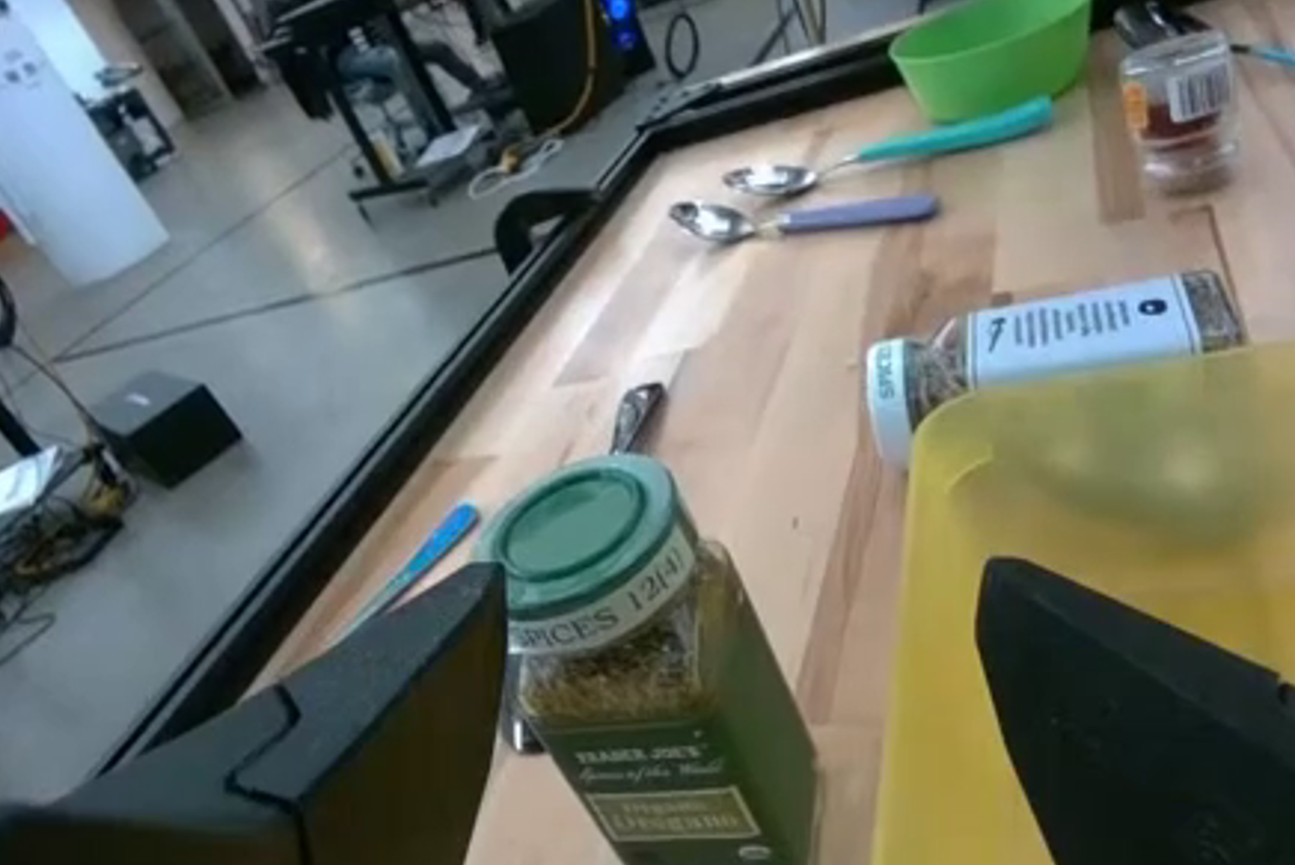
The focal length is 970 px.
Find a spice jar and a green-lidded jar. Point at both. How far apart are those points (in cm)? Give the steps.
Spice jar: pixel (1177, 75), depth: about 38.9 cm
Green-lidded jar: pixel (657, 705), depth: about 19.2 cm
Gap across the image: about 29.2 cm
Depth gap = 38.9 - 19.2 = 19.7 cm
Total distance = sqrt(gap across the image^2 + depth gap^2) = sqrt(29.2^2 + 19.7^2) = 35.2 cm
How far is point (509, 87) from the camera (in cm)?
465.6
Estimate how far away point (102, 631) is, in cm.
243.7
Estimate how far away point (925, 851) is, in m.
0.17
